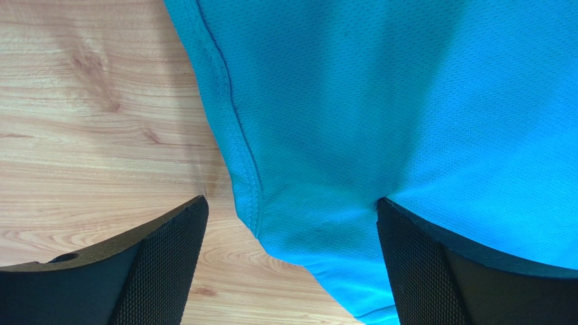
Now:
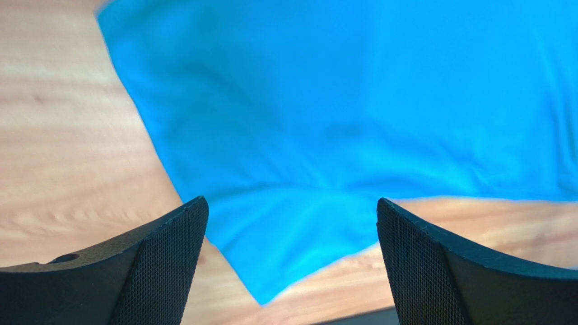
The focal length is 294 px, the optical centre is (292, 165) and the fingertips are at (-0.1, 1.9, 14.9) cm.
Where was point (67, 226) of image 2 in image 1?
[68, 247]
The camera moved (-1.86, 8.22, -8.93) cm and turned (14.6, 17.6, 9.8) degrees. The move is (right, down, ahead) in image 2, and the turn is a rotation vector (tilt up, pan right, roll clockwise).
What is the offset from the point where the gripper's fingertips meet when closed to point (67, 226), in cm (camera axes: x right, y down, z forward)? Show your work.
Match in image 1: (68, 247)
Lens distortion: small
Without the rotation = (68, 247) rotated by (-14.6, -17.6, -9.8) degrees = (-154, 468)
Disparity in y = 468 - 226 = 242 px
Pixels from centre = 468 - 165 = 303 px
Depth = (focal length · move down - pixels from centre · move ahead) / disparity = (294 · 8.22 - 303 · (-8.93)) / 242 = (2416.68 - (-2705.79)) / 242 = 5122.47 / 242 = 21.2 cm
Right of the camera ≈ -16.5 cm
Down from the camera ≈ 4.5 cm
Offset = (right, down, depth) - fingertips = (-16.5, 4.5, 21.2) - (-0.1, 1.9, 14.9) = (-16.4, 2.6, 6.3) cm
Between the fingers? no
